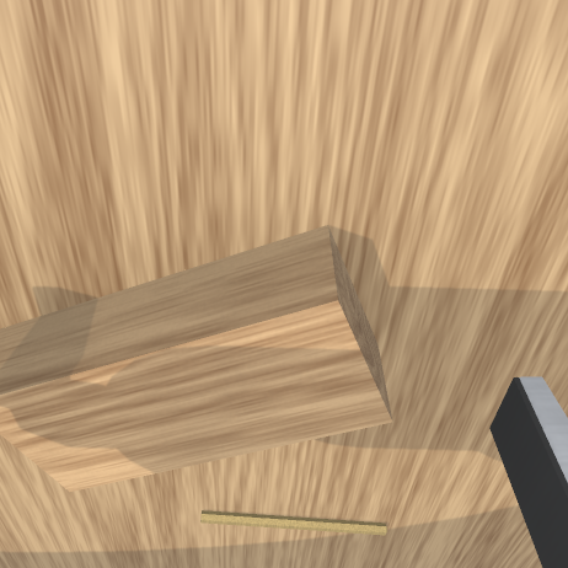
(1) Can you confirm the jaws are lined up with the driver bit to within 4 centimeters?
Solution: no
(2) Compared with the jaws, is the surface at <307, 475> on the left or the right?
Solution: right
(3) What is the forward (approach-axis) distance from the jaw tips to the driver bit, in centimetres?
Solution: 2.5 centimeters
